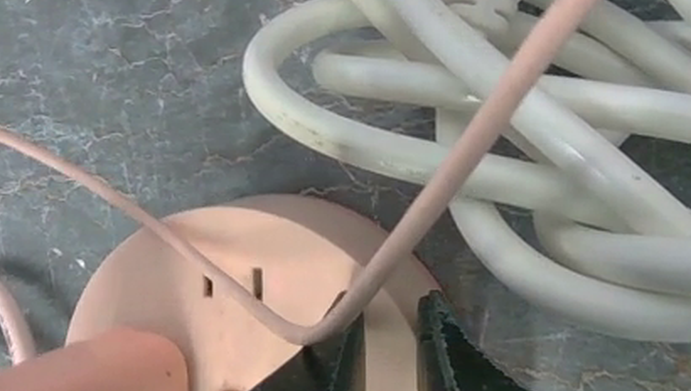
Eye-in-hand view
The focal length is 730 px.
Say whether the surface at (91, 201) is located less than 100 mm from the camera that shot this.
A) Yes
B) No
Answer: B)
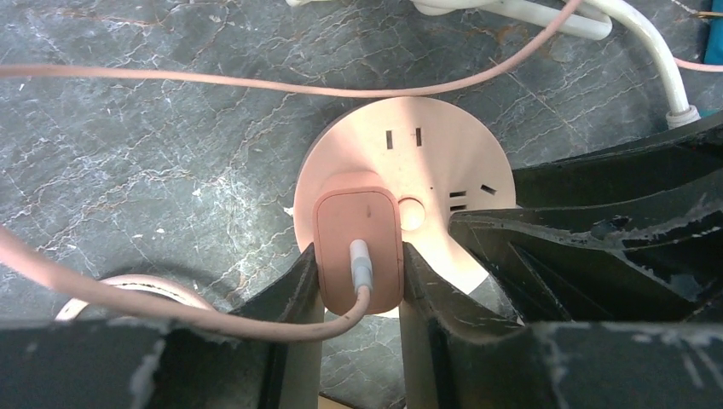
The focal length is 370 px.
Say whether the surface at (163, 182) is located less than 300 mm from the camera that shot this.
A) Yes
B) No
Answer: A)
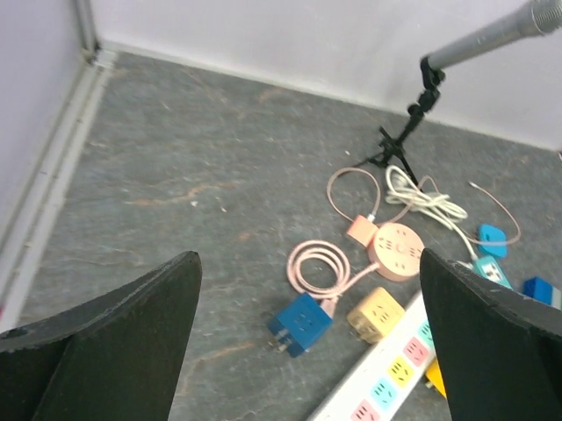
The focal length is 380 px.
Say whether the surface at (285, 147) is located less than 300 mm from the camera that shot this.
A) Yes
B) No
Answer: B)
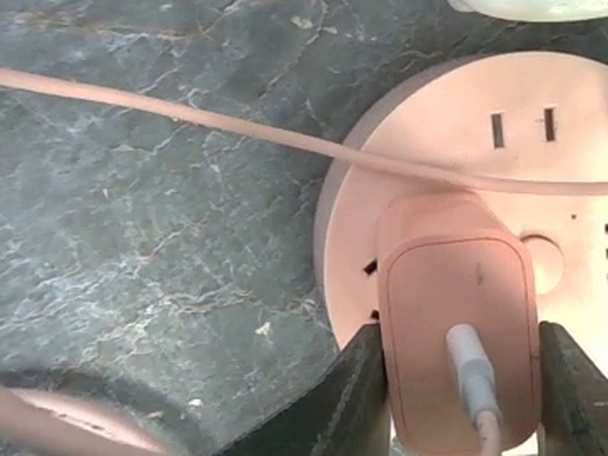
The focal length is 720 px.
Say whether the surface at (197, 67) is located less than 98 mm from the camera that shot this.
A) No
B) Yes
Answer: A)
